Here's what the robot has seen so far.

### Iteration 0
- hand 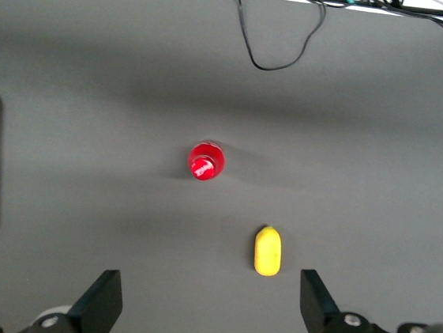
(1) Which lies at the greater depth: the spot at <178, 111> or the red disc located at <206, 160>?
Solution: spot at <178, 111>

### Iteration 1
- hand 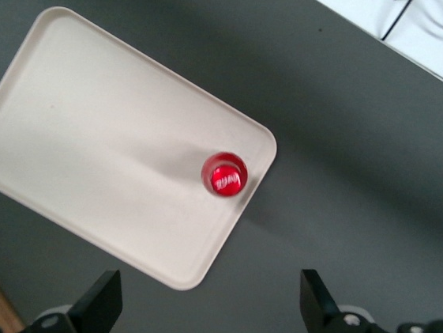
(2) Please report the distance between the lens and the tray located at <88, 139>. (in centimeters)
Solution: 43.5
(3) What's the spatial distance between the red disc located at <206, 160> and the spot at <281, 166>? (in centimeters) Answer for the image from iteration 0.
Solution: 22.0
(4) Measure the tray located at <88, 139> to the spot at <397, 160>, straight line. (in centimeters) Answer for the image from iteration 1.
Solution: 45.5
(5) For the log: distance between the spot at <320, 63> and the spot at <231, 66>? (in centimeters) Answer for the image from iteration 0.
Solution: 15.1
